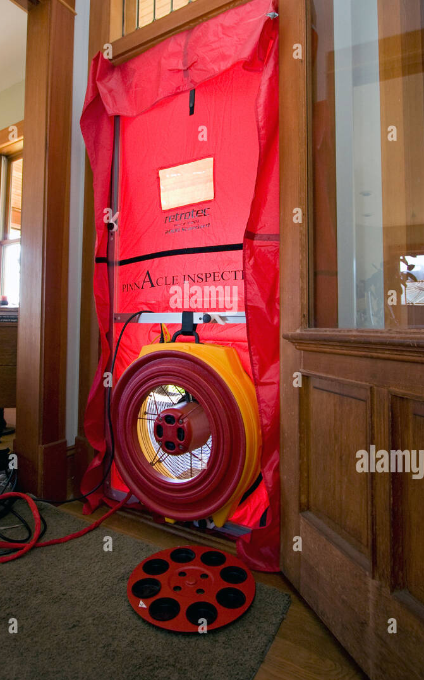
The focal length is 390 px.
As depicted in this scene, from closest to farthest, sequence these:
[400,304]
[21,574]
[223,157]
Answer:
[400,304] → [21,574] → [223,157]

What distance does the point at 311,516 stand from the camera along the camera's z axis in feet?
3.92

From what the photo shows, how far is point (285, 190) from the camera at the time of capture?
1311 mm

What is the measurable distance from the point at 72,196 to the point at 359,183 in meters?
1.47

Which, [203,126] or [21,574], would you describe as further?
[203,126]

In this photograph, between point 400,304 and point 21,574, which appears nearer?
point 400,304

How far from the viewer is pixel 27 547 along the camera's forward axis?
140 cm

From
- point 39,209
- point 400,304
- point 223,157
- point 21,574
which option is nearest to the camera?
point 400,304

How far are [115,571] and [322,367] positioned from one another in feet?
3.11

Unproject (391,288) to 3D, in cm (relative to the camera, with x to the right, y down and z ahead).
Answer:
(46, -13, 102)

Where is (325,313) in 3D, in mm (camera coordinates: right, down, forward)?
(351, -86, 1222)

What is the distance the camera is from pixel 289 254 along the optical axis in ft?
4.27

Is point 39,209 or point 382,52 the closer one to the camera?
point 382,52

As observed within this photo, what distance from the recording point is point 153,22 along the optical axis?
5.60 ft

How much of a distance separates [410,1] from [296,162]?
465mm

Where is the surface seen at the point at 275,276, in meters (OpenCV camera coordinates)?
(0.23, -0.23, 1.41)

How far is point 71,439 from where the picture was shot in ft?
6.68

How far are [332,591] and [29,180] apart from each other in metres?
2.07

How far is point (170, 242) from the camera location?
1.68 m

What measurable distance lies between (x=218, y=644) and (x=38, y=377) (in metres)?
1.34

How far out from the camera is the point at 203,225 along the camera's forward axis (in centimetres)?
160

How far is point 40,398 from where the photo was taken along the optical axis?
1859 mm

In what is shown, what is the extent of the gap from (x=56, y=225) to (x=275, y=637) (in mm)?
1836
